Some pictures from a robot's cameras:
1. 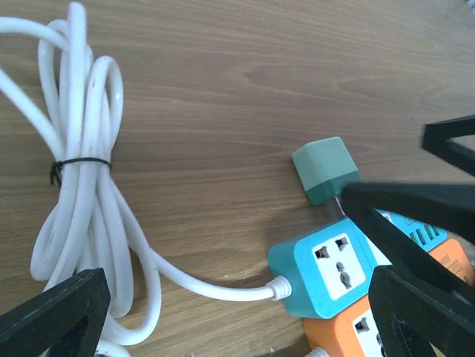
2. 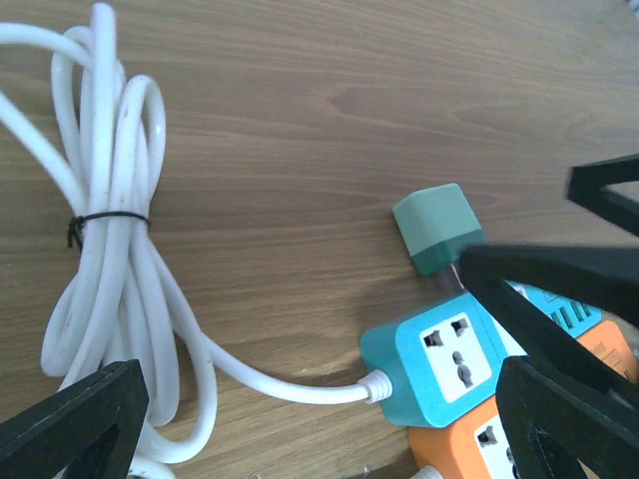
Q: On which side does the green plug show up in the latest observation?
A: right
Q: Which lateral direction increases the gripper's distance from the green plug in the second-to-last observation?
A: left
